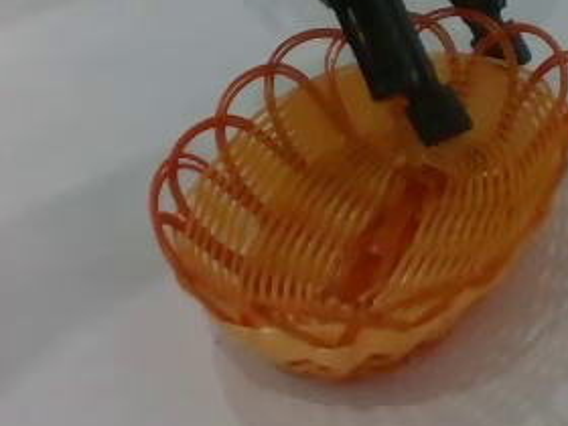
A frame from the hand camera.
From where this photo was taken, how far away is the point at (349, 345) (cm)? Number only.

33.8

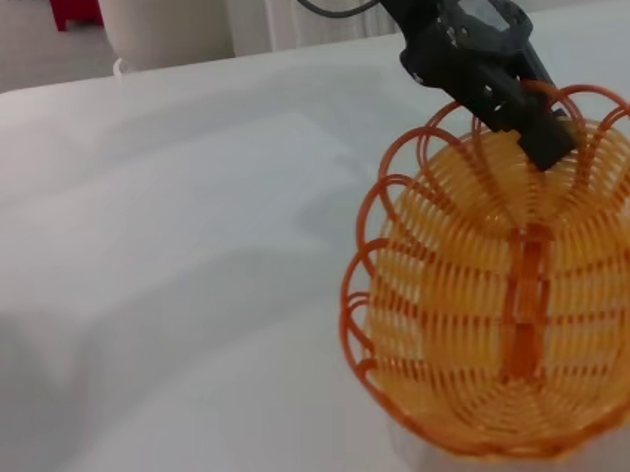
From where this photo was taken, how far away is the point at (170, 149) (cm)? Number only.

58.2

